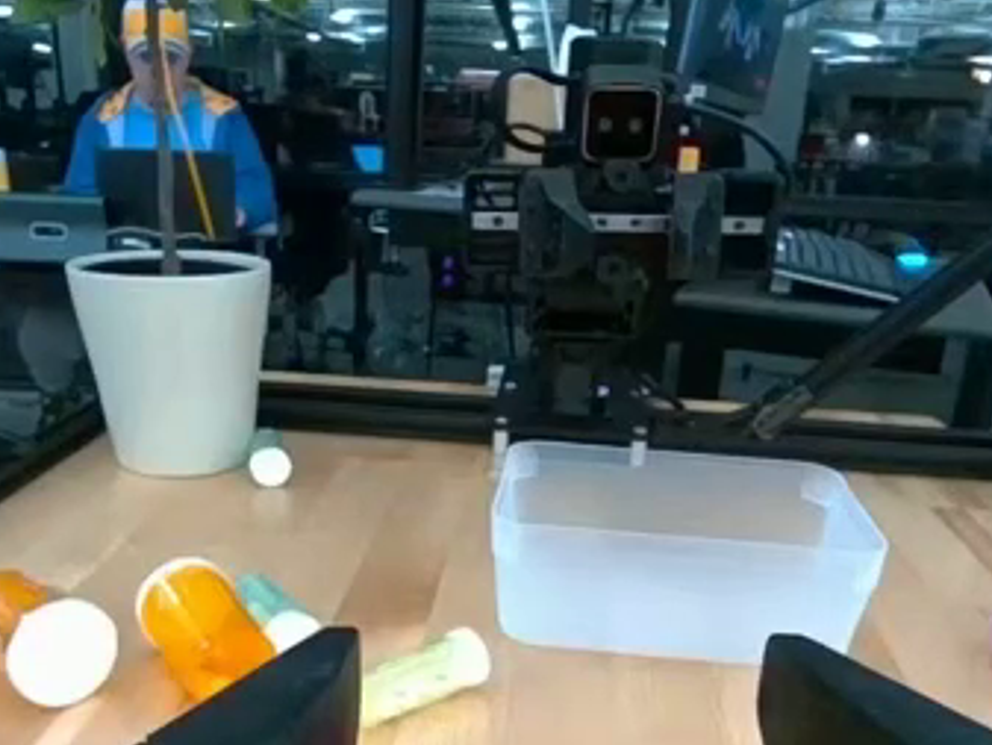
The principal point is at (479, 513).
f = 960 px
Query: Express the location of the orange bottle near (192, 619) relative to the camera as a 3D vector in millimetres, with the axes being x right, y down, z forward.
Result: -126, 47, 417
